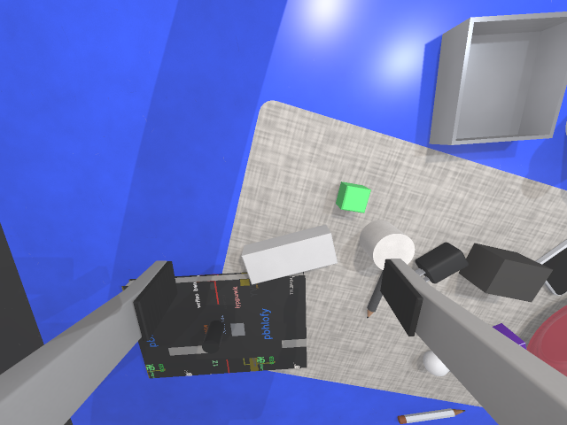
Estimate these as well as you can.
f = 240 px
How does the arm need to move the fingertips, in the gripper frame, to reach the book? Left: 4.4 centimetres, down: 16.3 centimetres and forward: 14.5 centimetres.
Say whether the arm needs to shift left or right to align with the cylinder. Right.
how to center the jaws on the tray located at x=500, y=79? left or right, up or down, how much Right: 22.7 centimetres and up: 11.6 centimetres.
How much distance separates the camera from the block located at x=353, y=197? 25.0 centimetres.
Tell me whether the jaws would still fall short of the plug once pushed 35 centimetres along their axis. Answer yes or no. No.
